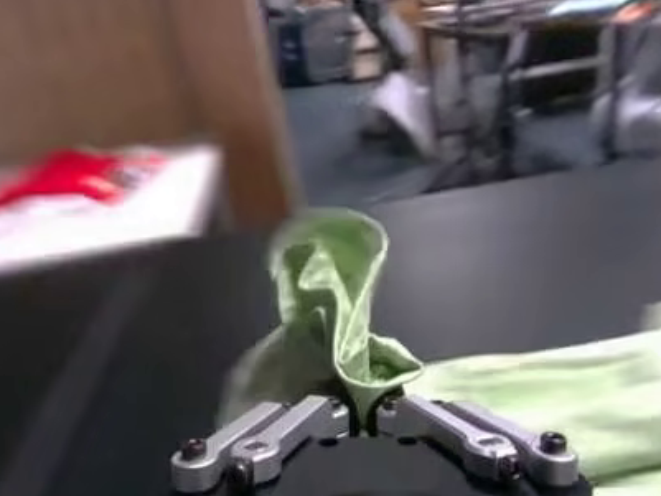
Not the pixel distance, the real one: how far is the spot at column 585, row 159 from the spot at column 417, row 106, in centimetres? roughly 106.3 centimetres
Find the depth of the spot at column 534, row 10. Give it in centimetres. roughly 254.0 centimetres
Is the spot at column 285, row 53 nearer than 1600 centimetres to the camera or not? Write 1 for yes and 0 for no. 1
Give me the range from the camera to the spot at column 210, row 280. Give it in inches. roughly 20.5 inches
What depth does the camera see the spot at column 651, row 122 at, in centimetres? roughly 263.0 centimetres
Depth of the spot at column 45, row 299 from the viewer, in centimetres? roughly 54.5 centimetres
